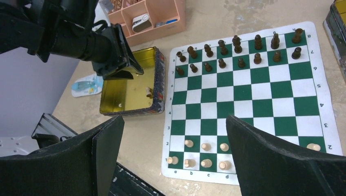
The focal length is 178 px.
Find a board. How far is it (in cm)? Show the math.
Position in the image: (245, 102)
Opposite edges: (165, 124), (329, 90)
Apparent size = √((329 − 165)² + (124 − 90)²) = 167 px
Real size ≈ 33.7 cm
Distance = focal length × real size ÷ apparent size = 178 × 33.7 ÷ 167 = 35.9 cm
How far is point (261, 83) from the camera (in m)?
0.372
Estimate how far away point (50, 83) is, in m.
0.645
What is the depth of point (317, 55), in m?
0.345
